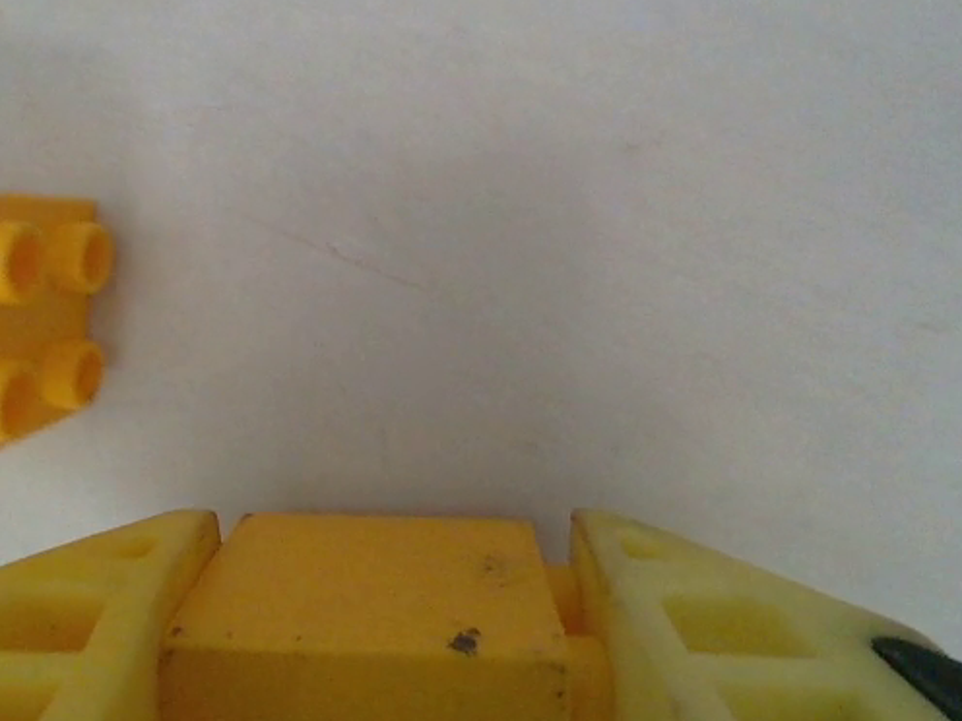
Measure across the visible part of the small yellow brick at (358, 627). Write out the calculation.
Real size ≈ 3.8 cm
Edge pixels: (171, 627), (563, 627)
Apparent size = 563 - 171 = 392 px
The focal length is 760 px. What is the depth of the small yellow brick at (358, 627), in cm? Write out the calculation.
Distance from the camera = focal length × real size / apparent size = 760 × 3.8 / 392 = 7.4 cm
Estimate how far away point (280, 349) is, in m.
0.107
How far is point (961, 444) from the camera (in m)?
0.096
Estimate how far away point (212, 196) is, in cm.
10.7
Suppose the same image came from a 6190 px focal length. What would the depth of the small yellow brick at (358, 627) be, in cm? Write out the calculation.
Distance from the camera = focal length × real size / apparent size = 6190 × 3.8 / 392 = 60.0 cm
